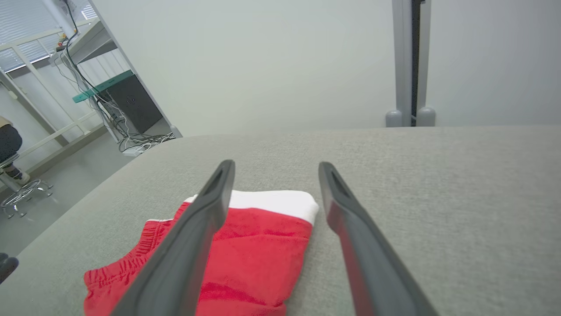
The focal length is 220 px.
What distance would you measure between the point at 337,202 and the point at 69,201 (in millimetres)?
1912

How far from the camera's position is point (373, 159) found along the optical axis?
251 mm

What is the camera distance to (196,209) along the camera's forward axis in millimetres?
77

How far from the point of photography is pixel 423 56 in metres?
0.449

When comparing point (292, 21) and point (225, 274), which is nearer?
point (225, 274)

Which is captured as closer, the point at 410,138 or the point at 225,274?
the point at 225,274

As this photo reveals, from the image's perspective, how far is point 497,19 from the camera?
1.183 feet

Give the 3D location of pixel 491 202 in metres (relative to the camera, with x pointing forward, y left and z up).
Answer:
(0.166, -0.172, -0.039)

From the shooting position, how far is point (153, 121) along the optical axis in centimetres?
189.1

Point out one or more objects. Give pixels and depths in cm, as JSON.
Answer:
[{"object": "garment", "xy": [258, 250], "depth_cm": 15.9}]

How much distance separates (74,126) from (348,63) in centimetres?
296.3

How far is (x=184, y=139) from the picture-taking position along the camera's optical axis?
53.5cm

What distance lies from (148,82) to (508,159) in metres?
1.086

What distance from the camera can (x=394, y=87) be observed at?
50.9 cm

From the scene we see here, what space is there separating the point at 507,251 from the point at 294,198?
0.155 metres

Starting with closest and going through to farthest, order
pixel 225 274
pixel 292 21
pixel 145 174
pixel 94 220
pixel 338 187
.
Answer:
pixel 338 187 → pixel 225 274 → pixel 94 220 → pixel 145 174 → pixel 292 21

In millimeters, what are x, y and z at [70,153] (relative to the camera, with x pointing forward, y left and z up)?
(2185, 2190, 15)

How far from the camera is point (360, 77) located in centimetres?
52.7
